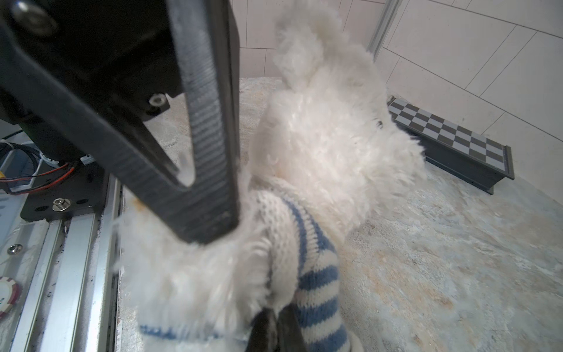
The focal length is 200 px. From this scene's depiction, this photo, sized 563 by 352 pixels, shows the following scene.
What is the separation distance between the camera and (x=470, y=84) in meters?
0.479

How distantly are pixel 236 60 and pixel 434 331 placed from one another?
0.946 ft

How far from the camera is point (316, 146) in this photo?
0.116 m

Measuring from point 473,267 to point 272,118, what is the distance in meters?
0.329

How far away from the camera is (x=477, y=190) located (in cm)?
36.2

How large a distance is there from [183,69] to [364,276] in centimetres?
25.5

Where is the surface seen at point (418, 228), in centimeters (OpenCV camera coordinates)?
(21.2, 5.4, 28.5)

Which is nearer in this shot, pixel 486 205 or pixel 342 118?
pixel 342 118

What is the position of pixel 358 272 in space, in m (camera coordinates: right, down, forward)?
(0.103, 0.092, 0.232)

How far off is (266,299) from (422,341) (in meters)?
0.225

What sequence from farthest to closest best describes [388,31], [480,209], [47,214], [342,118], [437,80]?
[388,31] → [437,80] → [480,209] → [47,214] → [342,118]

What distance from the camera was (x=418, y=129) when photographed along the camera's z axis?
39.3cm

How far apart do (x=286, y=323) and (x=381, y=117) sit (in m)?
0.122

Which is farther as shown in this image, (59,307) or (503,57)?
(503,57)

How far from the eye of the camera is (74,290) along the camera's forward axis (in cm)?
18.3

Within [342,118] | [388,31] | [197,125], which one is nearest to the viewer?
[197,125]

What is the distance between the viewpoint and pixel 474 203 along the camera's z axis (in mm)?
338

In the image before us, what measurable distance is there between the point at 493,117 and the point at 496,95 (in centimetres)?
4.5

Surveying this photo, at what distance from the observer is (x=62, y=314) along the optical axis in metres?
0.170

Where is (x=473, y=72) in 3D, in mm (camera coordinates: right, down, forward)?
(478, -260, 471)

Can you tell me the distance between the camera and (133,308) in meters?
0.182

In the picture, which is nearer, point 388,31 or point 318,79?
point 318,79

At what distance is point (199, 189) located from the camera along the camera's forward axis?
54 millimetres
